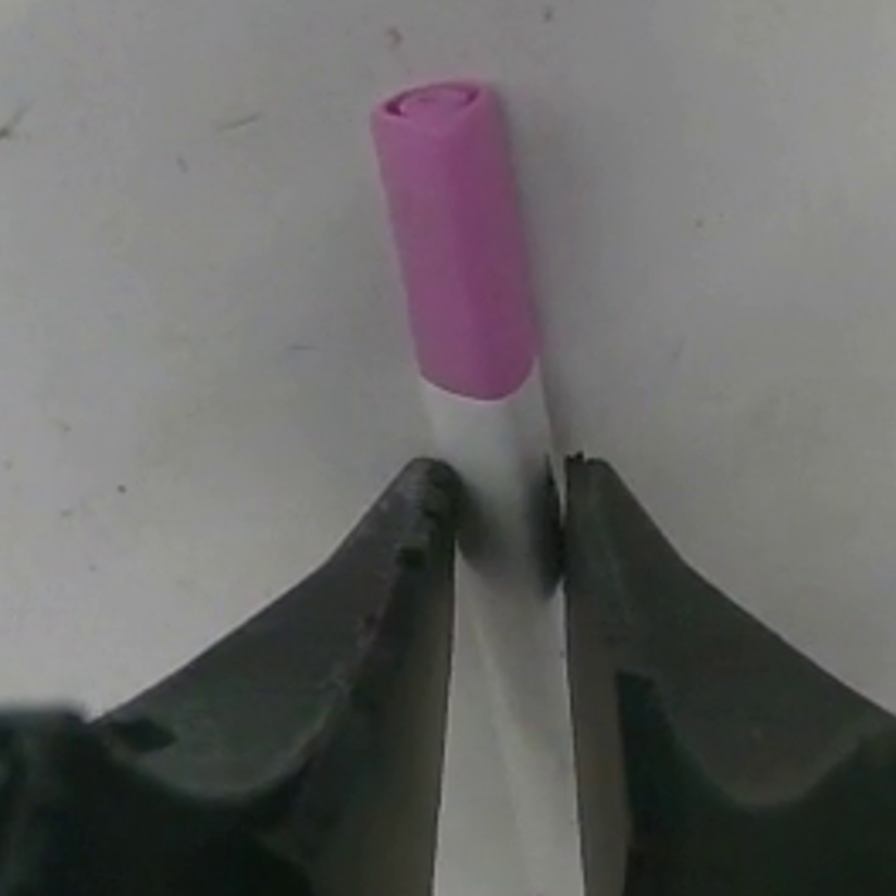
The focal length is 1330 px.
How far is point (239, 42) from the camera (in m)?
0.13
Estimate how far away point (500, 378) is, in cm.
14.2
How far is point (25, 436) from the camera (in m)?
0.14
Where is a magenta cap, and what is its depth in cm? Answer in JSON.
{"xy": [436, 134], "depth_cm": 12.8}
